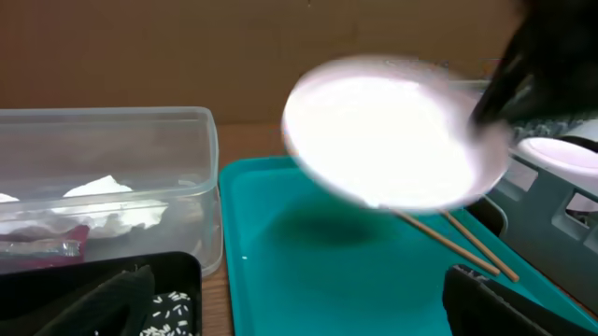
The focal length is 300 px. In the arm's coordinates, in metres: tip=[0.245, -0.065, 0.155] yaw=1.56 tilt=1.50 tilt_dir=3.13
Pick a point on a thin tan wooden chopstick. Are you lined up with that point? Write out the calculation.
Thin tan wooden chopstick: at (491, 256)
Spot straight below the gripper: below the picture
Offset right in the picture ≈ 0.231 m
Offset up in the picture ≈ 0.180 m
Picture right, in the arm's axes = (cos(yaw), sin(yaw)) = (cos(1.56), sin(1.56)) = (0.011, 1.000)
Picture up, in the arm's axes = (-sin(yaw), cos(yaw)) = (-1.000, 0.011)
Move = offset right × picture right + offset up × picture up = 0.231 × (0.011, 1.000) + 0.180 × (-1.000, 0.011) = (-0.177, 0.233) m
New position = tip + move = (0.245, -0.065) + (-0.177, 0.233) = (0.068, 0.168) m
Distance to move = √((-0.177)² + 0.233²) = 0.293 m
Lined up (within 0.02 m)? 0.293 ≥ 0.02, so no
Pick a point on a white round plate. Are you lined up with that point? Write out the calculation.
White round plate: at (380, 144)
Spot straight below the gripper: below the picture
Offset right in the picture ≈ 0.073 m
Offset up in the picture ≈ 0.176 m
Picture right, in the arm's axes = (cos(yaw), sin(yaw)) = (cos(1.56), sin(1.56)) = (0.011, 1.000)
Picture up, in the arm's axes = (-sin(yaw), cos(yaw)) = (-1.000, 0.011)
Move = offset right × picture right + offset up × picture up = 0.073 × (0.011, 1.000) + 0.176 × (-1.000, 0.011) = (-0.175, 0.075) m
New position = tip + move = (0.245, -0.065) + (-0.175, 0.075) = (0.070, 0.010) m
Distance to move = √((-0.175)² + 0.075²) = 0.190 m
Lined up (within 0.02 m)? 0.190 ≥ 0.02, so no
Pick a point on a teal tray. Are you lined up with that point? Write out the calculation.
Teal tray: at (337, 270)
Spot straight below the gripper: below the picture
Offset right in the picture ≈ 0.054 m
Offset up in the picture ≈ 0.151 m
Picture right, in the arm's axes = (cos(yaw), sin(yaw)) = (cos(1.56), sin(1.56)) = (0.011, 1.000)
Picture up, in the arm's axes = (-sin(yaw), cos(yaw)) = (-1.000, 0.011)
Move = offset right × picture right + offset up × picture up = 0.054 × (0.011, 1.000) + 0.151 × (-1.000, 0.011) = (-0.150, 0.056) m
New position = tip + move = (0.245, -0.065) + (-0.150, 0.056) = (0.095, -0.009) m
Distance to move = √((-0.150)² + 0.056²) = 0.160 m
Lined up (within 0.02 m)? 0.160 ≥ 0.02, so no
